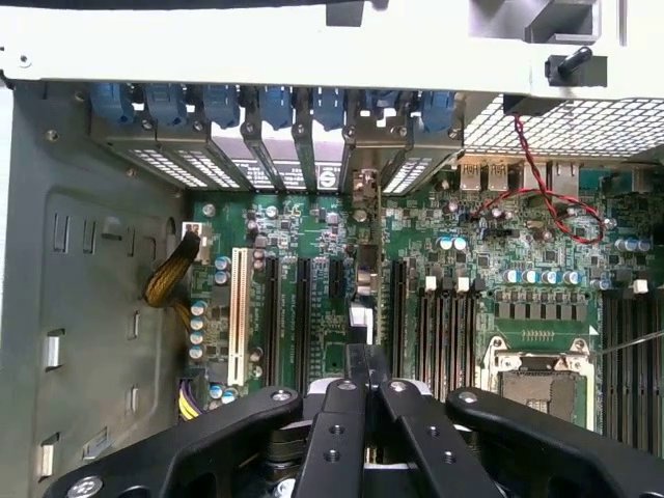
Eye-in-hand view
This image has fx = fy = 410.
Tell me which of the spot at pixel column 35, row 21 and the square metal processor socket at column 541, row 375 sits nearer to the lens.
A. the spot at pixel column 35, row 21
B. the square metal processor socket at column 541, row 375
A. the spot at pixel column 35, row 21

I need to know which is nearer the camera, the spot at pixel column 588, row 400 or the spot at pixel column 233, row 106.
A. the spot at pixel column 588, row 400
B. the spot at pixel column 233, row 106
B. the spot at pixel column 233, row 106

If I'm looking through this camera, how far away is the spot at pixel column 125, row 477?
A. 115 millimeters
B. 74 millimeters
B. 74 millimeters

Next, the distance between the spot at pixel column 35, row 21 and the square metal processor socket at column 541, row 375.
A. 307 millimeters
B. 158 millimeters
A. 307 millimeters

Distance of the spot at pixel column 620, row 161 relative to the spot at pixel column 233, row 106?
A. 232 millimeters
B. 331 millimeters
A. 232 millimeters

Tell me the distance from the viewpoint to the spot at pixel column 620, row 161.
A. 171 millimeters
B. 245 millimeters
B. 245 millimeters

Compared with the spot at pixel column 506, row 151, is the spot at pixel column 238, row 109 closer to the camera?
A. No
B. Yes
B. Yes

